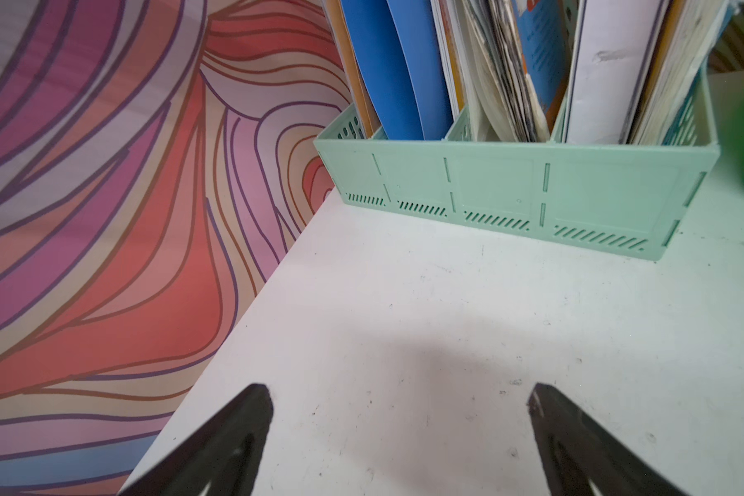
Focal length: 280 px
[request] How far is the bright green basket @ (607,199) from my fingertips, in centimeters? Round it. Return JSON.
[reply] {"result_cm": 20}
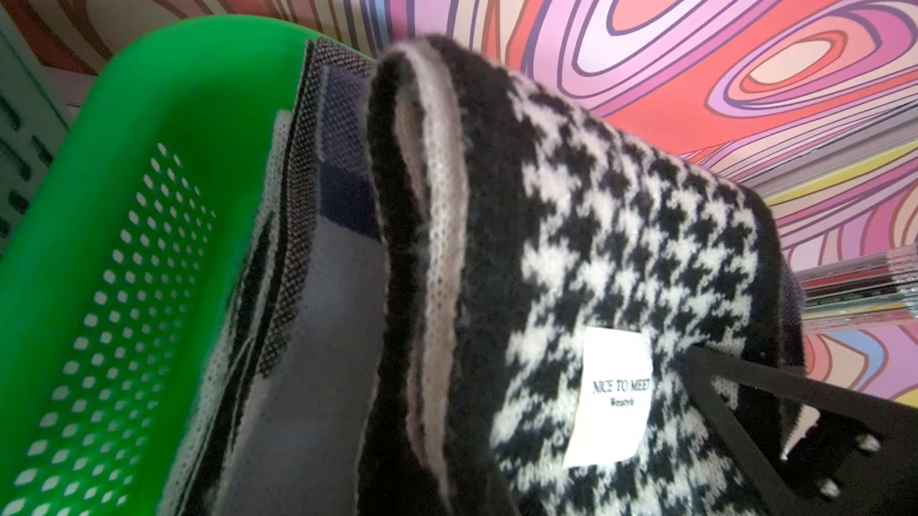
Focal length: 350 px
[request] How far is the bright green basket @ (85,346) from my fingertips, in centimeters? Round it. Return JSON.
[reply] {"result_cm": 13}
